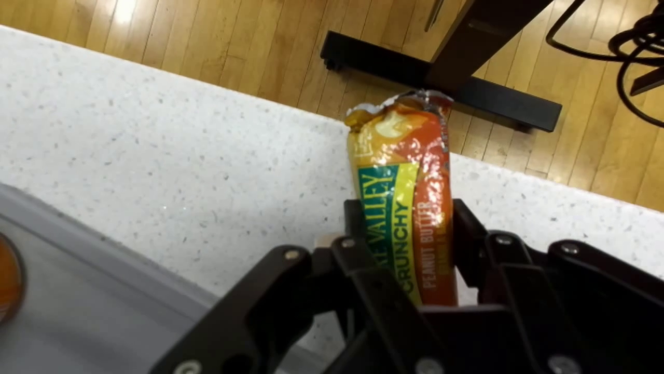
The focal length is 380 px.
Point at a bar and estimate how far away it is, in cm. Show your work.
Pixel: (401, 171)
Endpoints: (359, 199), (451, 197)
Size in pixels = sqrt((451 - 359)**2 + (199 - 197)**2) = 92 px
Actual size ~ 3.6 cm
Distance from the camera = focal length * actual size / size in pixels = 380 * 3.6 / 92 = 14.9 cm
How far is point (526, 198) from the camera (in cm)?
18.7
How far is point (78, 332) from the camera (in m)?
0.193
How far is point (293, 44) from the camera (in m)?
1.006
